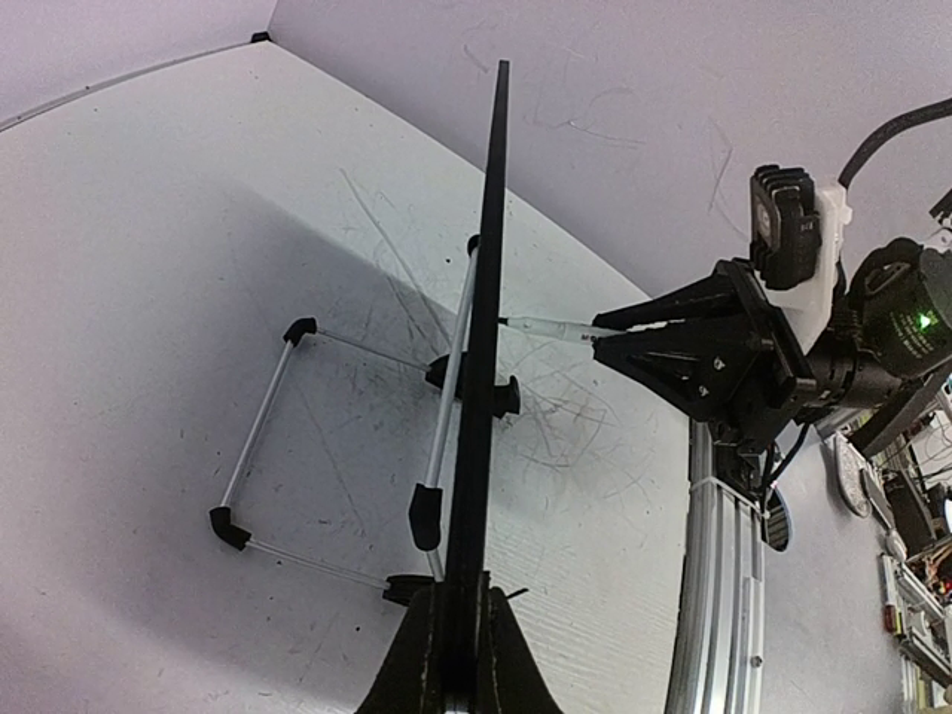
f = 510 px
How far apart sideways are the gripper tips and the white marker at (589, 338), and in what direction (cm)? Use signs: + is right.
6.3
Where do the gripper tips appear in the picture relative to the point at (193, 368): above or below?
below
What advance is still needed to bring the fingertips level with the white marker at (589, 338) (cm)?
16.6
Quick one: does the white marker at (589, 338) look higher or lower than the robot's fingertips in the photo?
higher
